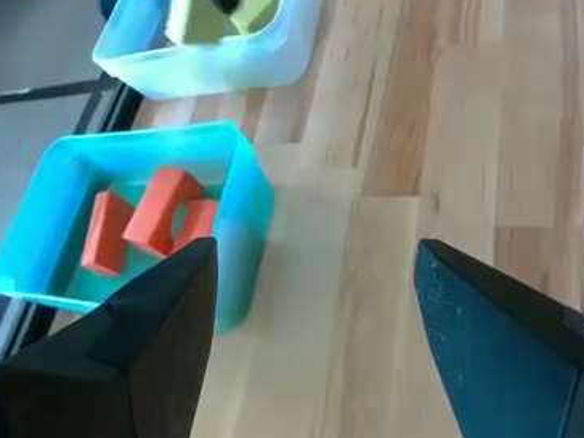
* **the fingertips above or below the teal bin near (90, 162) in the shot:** below
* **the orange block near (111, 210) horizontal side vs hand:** left
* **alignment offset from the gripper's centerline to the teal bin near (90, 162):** left by 16.5 cm, down by 8.1 cm
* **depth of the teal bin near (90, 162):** 42.7 cm
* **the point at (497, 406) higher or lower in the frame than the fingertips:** lower
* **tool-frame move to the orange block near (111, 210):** left by 13.9 cm, down by 10.7 cm, forward by 27.0 cm
